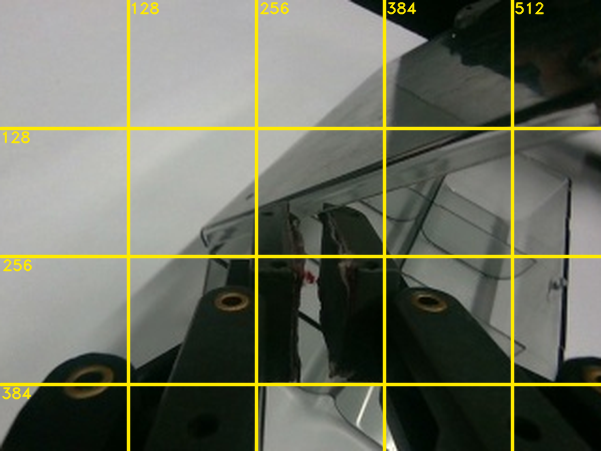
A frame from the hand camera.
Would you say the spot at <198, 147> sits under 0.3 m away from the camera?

Yes.

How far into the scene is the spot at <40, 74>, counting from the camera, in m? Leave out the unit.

0.238

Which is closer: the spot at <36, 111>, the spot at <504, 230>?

spot at <36, 111>

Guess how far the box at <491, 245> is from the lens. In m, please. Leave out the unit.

0.250

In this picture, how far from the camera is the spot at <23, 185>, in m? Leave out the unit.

0.183

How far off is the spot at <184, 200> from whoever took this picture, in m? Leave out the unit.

0.206

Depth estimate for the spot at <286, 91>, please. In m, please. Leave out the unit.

0.306

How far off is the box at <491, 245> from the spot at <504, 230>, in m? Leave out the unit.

0.021

